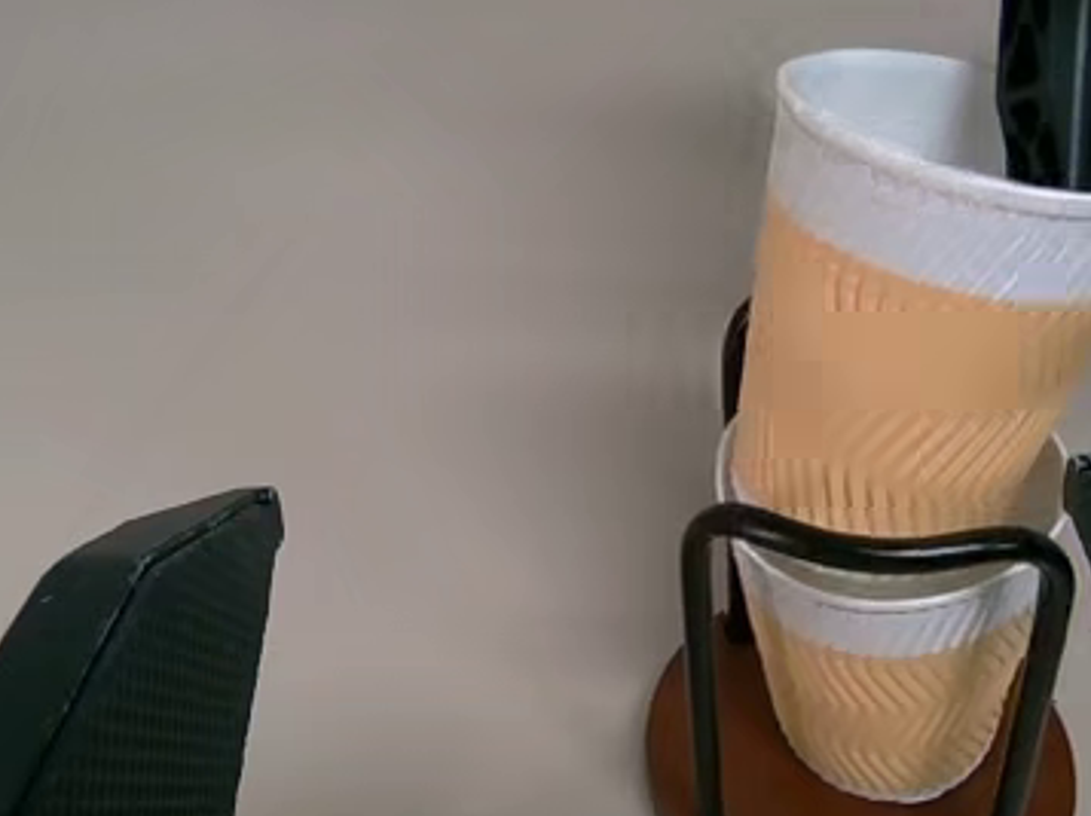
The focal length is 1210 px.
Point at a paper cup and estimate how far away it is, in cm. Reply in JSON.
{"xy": [933, 291], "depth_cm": 18.9}
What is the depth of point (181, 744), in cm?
7.9
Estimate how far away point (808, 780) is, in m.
0.276
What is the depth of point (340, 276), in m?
0.455
